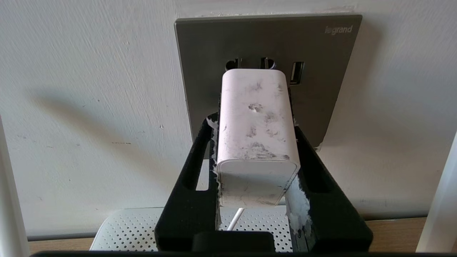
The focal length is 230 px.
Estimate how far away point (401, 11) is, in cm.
11.2
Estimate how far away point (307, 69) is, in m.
0.120
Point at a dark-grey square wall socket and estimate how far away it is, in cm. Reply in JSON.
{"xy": [304, 44], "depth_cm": 11.2}
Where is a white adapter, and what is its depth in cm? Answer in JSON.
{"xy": [257, 152], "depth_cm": 8.5}
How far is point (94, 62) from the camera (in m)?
0.123
